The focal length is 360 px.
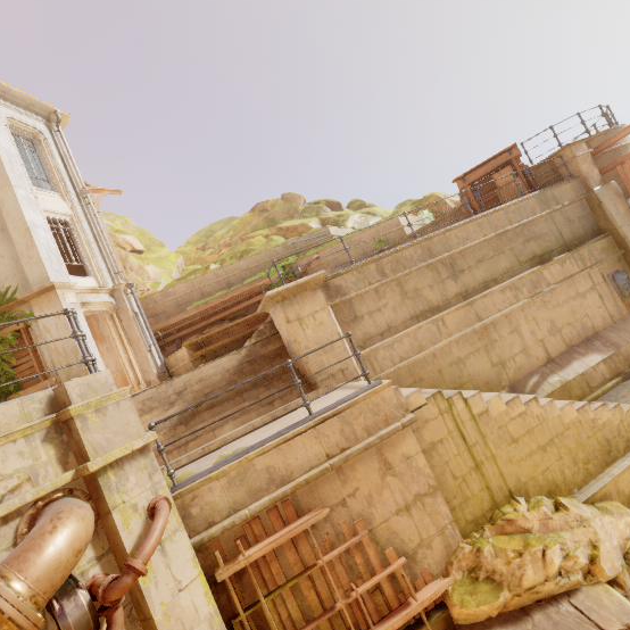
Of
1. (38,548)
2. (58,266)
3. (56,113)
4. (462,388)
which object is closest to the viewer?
(38,548)

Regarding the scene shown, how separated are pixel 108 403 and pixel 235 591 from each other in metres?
3.13

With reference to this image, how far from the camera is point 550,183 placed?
43.5 ft

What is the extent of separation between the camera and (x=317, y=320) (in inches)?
331

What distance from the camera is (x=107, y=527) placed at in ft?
13.3

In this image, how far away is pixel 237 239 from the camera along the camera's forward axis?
29964 millimetres

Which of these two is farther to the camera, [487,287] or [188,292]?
[188,292]

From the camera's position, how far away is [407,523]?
577cm

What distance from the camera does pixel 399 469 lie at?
5909 millimetres

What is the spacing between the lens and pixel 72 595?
348 cm

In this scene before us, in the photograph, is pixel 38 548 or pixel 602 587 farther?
pixel 602 587

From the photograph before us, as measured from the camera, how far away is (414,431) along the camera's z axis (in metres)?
6.16

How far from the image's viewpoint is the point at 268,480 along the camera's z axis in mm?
5363

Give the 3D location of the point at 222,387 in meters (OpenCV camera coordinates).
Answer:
(-2.29, 1.79, 8.88)

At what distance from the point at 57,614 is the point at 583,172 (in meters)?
16.2

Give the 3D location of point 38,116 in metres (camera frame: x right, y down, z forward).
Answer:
(-11.60, -8.29, 15.09)

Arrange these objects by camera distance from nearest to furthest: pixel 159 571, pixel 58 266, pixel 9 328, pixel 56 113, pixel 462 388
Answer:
pixel 159 571 < pixel 462 388 < pixel 9 328 < pixel 58 266 < pixel 56 113

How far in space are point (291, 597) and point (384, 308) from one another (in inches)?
257

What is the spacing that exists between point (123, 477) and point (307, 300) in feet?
17.1

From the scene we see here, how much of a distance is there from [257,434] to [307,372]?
1.95 meters

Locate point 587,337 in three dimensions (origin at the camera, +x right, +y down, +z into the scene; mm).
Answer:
(8028, 668, 10920)

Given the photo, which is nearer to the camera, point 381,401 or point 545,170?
point 381,401

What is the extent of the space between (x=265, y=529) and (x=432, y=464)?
2.90 m
